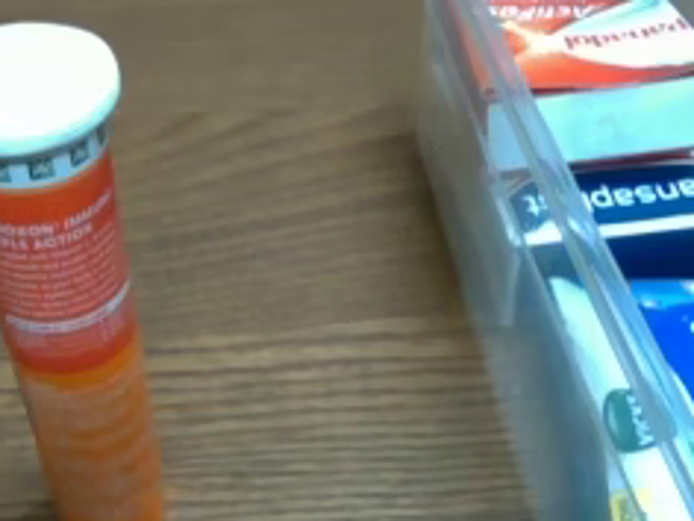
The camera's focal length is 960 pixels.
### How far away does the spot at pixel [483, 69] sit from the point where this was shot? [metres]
Maybe 0.247 m.

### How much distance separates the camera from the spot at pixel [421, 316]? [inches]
12.1 in or so.

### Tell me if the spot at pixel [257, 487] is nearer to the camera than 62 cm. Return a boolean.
true

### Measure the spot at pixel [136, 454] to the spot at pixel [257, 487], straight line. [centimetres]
Roughly 4.8 cm.

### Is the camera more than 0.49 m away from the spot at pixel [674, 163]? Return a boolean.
false

